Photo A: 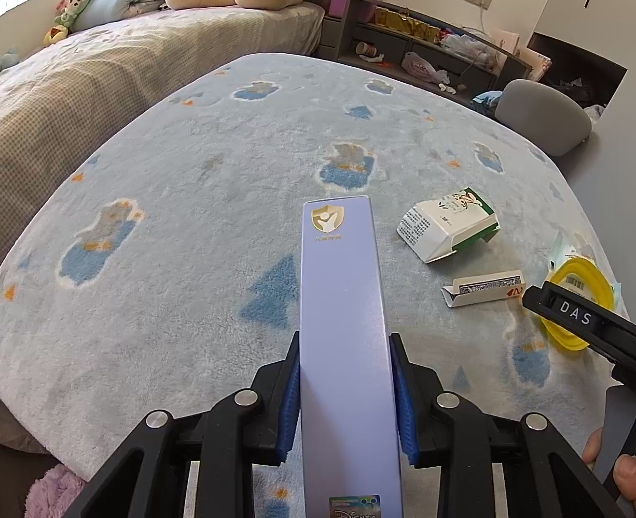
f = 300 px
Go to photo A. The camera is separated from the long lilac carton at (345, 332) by four inches.
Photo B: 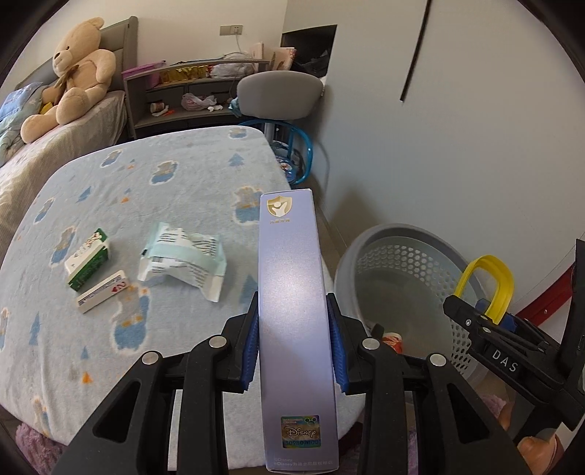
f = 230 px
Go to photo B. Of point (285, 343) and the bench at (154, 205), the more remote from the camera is the bench at (154, 205).
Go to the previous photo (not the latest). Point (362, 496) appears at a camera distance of three inches.
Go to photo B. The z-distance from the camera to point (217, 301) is nine inches.
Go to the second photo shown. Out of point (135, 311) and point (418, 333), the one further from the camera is point (418, 333).
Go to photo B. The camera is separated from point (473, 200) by thirteen inches.
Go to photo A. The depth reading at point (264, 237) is eight inches.
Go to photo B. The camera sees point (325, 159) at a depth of thirty-six inches.
